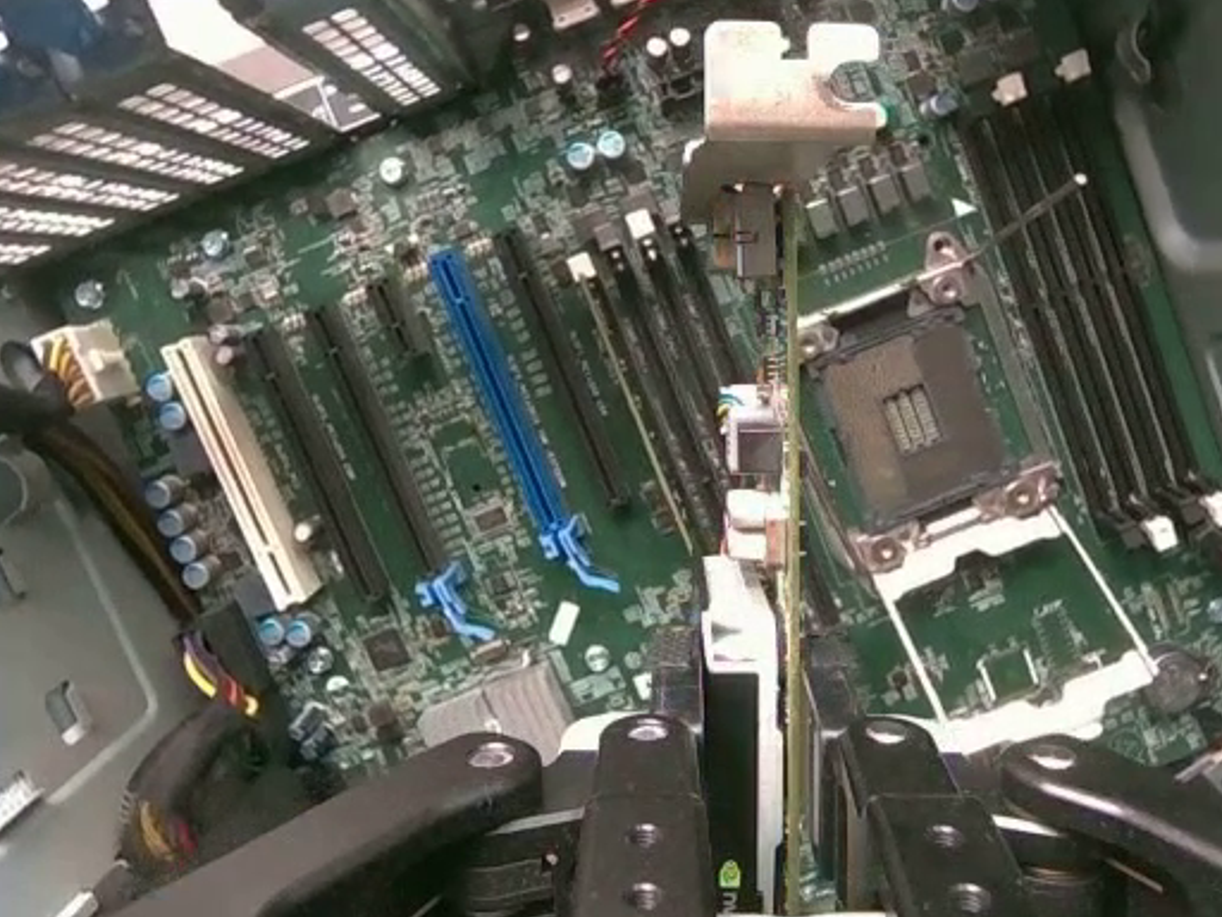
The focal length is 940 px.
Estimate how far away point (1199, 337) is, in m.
0.29
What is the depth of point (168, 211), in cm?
28.0
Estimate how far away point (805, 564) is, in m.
0.30
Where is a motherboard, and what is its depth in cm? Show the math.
Location: (459, 342)
Endpoints: (246, 611), (1151, 253)
Size in the image = √((1151 − 246)² + (611 − 253)²) = 973 px
Physical size ≈ 30.7 cm
Depth = focal length × physical size / size in the image = 940 × 30.7 / 973 = 29.7 cm
